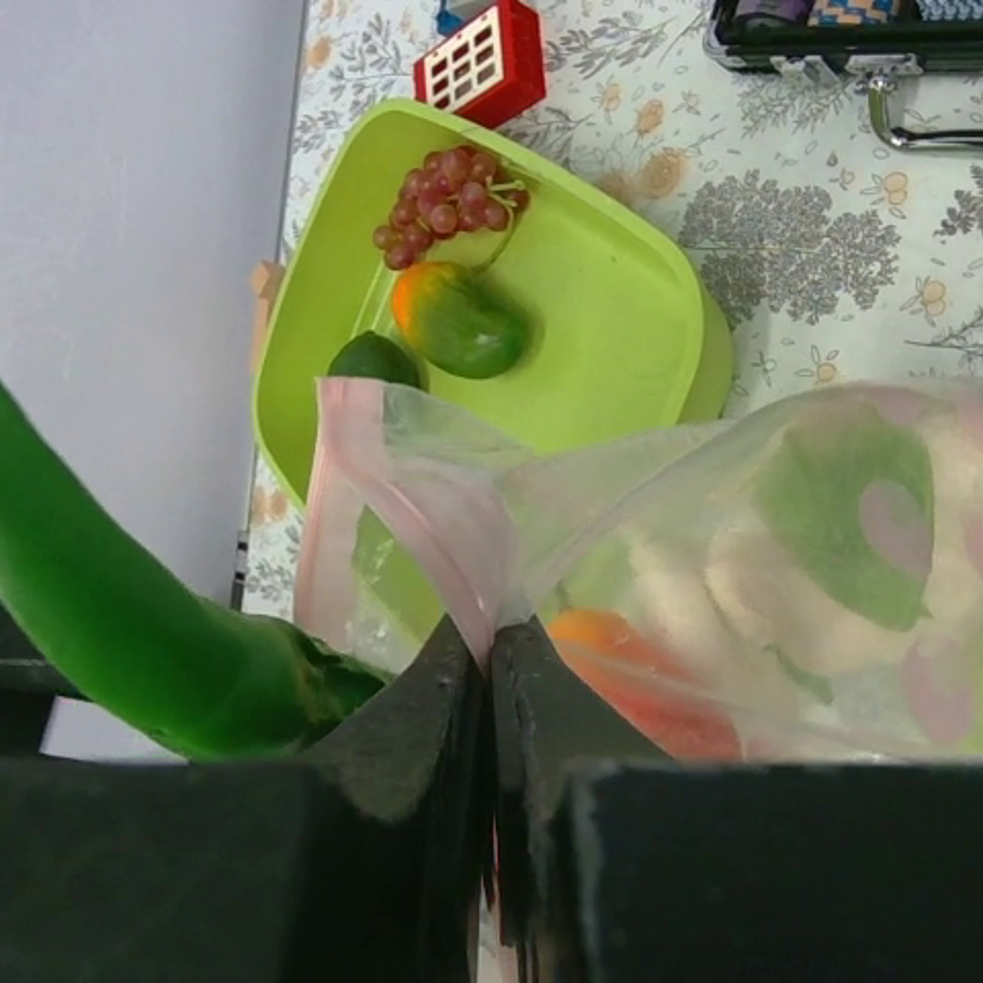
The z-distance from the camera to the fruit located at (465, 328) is 56.0 centimeters.
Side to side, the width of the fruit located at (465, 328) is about 6.2 centimeters.
